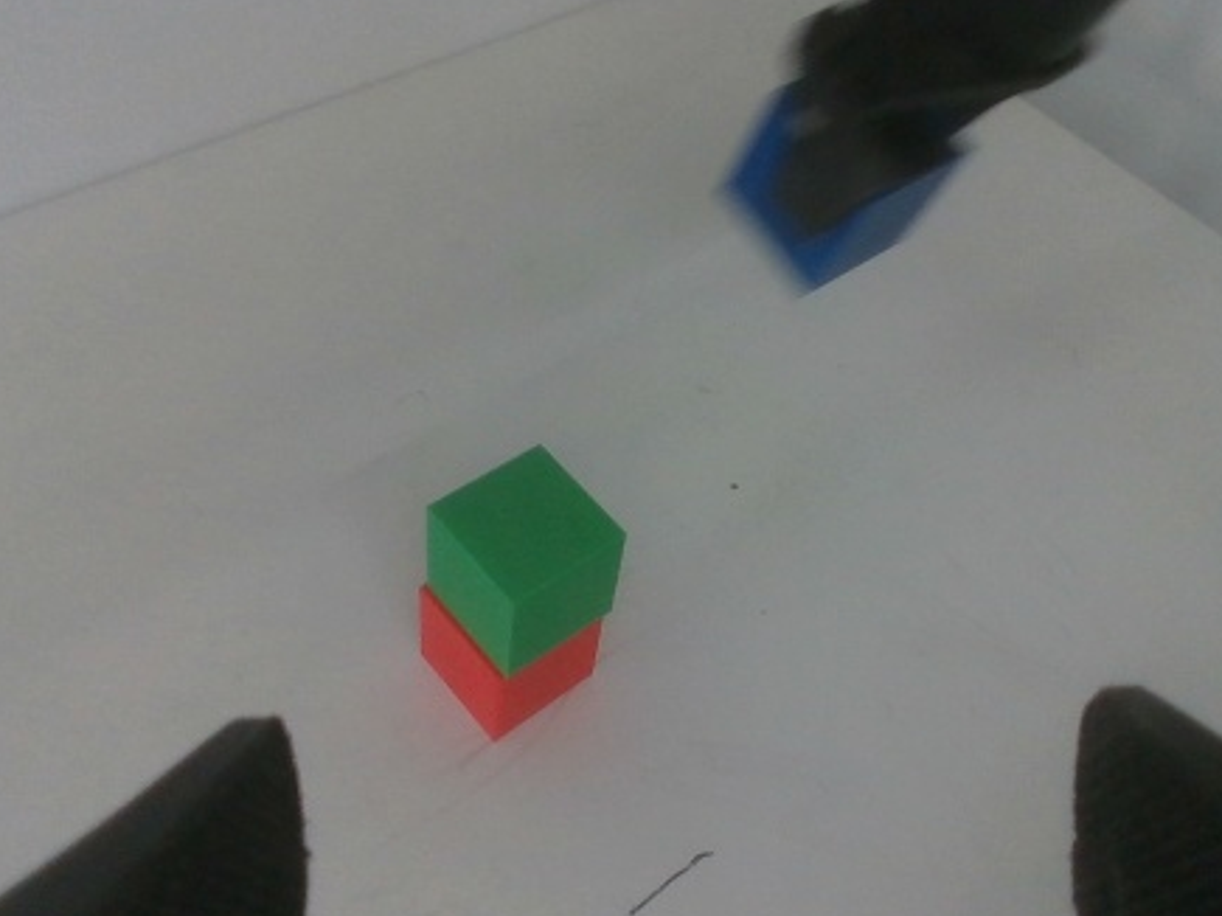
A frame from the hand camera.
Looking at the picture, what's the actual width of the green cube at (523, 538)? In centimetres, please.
~6.5 centimetres
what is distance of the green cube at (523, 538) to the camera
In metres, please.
~0.439 metres
